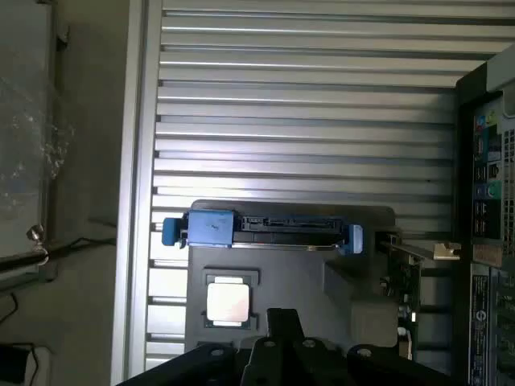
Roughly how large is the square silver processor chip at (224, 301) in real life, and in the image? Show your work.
True size ~ 4.2 cm
Edges: (207, 301), (248, 303)
Size in the image = sqrt((248 - 207)**2 + (303 - 301)**2) = 41 px
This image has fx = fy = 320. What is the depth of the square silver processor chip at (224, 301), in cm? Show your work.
Depth = focal length * true size / size in the image = 320 * 4.2 / 41 = 32.8 cm
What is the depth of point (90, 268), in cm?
114.5
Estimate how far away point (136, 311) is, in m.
0.342
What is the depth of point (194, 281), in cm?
33.6
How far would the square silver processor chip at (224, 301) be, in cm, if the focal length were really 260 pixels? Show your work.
Depth = focal length * true size / size in the image = 260 * 4.2 / 41 = 26.6 cm
